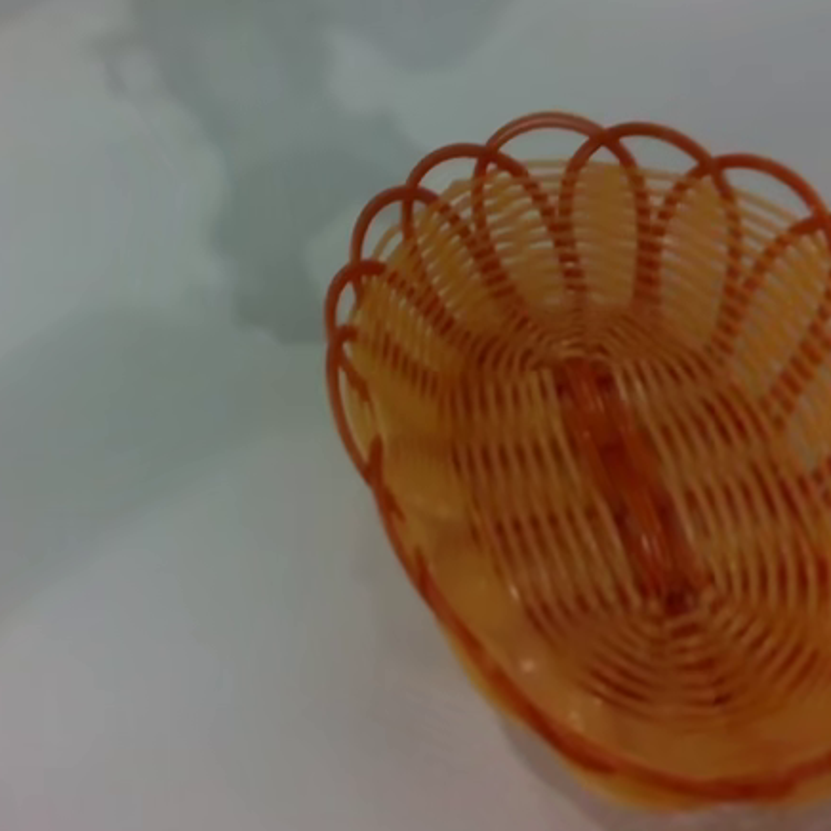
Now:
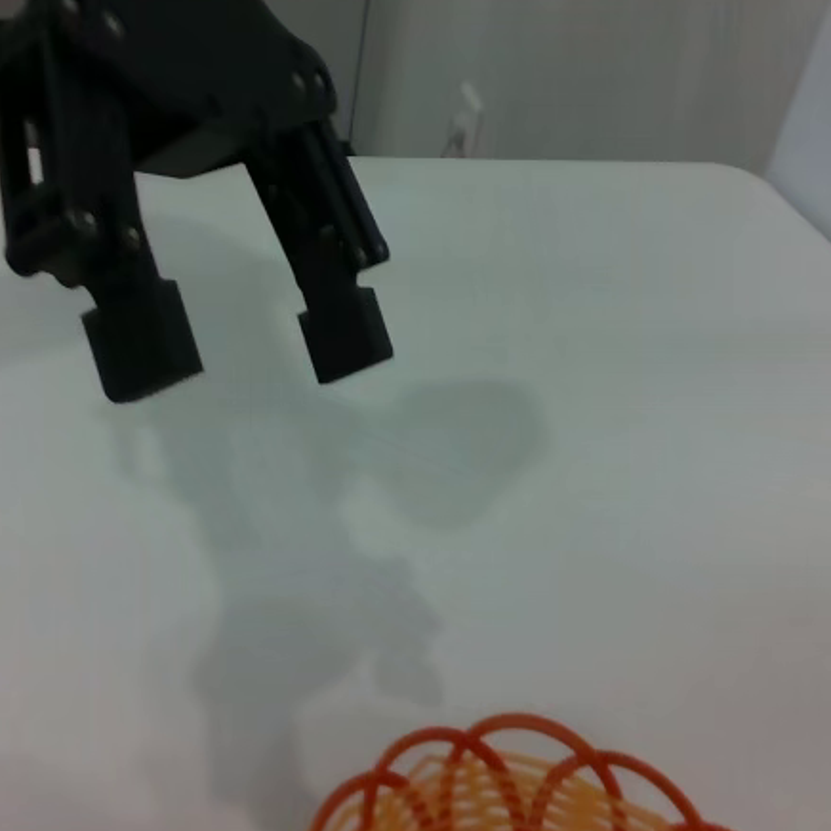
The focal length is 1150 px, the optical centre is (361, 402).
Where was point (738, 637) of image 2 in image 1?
[759, 85]
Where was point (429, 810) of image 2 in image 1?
[465, 222]
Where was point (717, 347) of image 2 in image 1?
out of view
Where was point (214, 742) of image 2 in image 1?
[283, 271]
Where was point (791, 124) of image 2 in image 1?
out of view
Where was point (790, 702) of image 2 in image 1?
[815, 124]
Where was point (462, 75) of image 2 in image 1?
out of view
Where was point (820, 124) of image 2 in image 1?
out of view
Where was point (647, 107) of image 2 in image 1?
out of view
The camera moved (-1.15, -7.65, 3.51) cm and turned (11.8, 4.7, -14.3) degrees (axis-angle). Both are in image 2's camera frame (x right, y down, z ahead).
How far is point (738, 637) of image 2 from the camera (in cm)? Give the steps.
Same point in image 1: (759, 85)
Lens distortion: small
Corrected for the turn = (759, 85) rotated by (-11.8, -4.7, 14.3) degrees = (681, 422)
Shift in y = 422 - 637 = -215 px
Pixels from centre = 422 - 402 = 20 px
Depth = (focal length * move down - pixels from centre * move ahead) / shift = (1150 * (-7.65) - 20 * 3.51) / (-215) = (-8797.5 - 70.2) / (-215) = -8867.7 / (-215) = 41.2 cm
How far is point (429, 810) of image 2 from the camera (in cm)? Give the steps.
Same point in image 1: (465, 222)
Lens distortion: small
Corrected for the turn = (465, 222) rotated by (-11.8, -4.7, 14.3) degrees = (382, 477)
Shift in y = 477 - 810 = -333 px
Pixels from centre = 477 - 402 = 75 px
Depth = (focal length * move down - pixels from centre * move ahead) / shift = (1150 * (-7.65) - 75 * 3.51) / (-333) = (-8797.5 - 263.25) / (-333) = -9060.75 / (-333) = 27.2 cm
